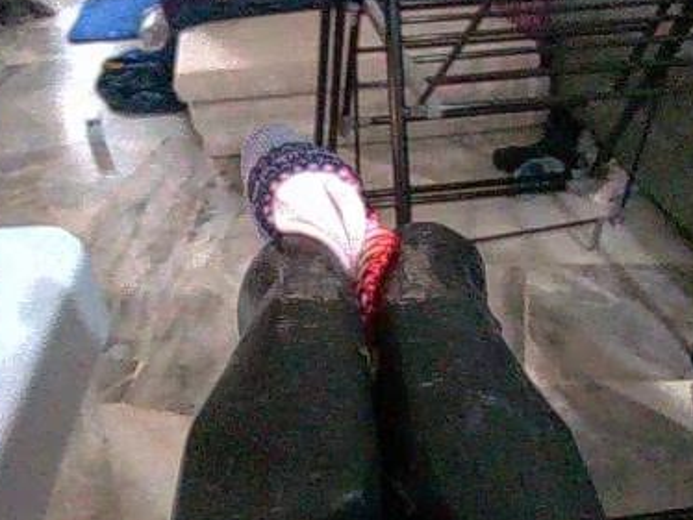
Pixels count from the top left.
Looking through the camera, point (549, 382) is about 45.4 in away.
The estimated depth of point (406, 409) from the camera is 2.6 in.
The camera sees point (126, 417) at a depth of 44.5 in.
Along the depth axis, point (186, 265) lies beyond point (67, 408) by 45.2 in.
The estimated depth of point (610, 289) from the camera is 52.1 in.
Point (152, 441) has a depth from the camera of 42.9 in.
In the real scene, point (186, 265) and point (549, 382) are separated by 26.3 in, point to point.
